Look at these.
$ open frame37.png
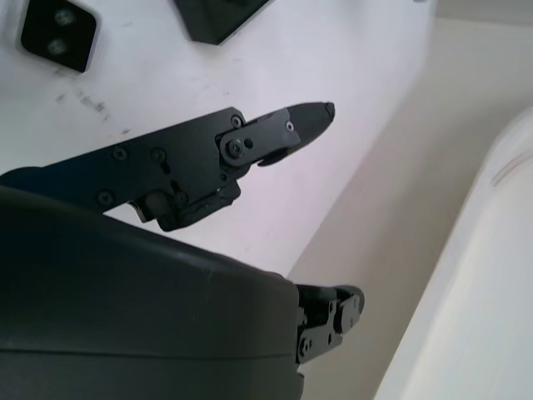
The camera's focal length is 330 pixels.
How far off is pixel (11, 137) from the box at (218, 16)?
16.8cm.
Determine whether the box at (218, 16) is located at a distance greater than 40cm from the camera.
Nope.
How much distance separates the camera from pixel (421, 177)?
72.7cm.
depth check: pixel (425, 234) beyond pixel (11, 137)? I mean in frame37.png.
Yep.
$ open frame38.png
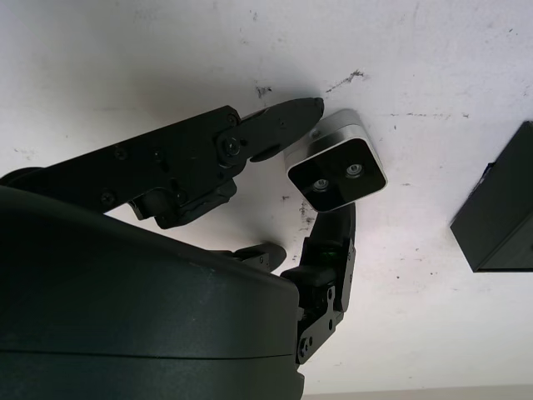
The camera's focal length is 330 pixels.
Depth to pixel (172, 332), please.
6.1cm.
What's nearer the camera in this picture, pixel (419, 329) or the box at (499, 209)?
The box at (499, 209).
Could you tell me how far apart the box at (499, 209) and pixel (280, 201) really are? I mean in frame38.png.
12.1cm.
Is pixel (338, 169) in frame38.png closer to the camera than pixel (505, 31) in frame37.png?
Yep.
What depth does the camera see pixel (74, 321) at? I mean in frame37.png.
4.9cm.
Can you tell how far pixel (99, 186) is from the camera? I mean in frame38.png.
7.5cm.
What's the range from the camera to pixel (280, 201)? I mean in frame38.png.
20.1cm.
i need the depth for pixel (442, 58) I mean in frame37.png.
83.4cm.
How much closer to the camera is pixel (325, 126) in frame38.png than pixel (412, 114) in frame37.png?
64.8cm.
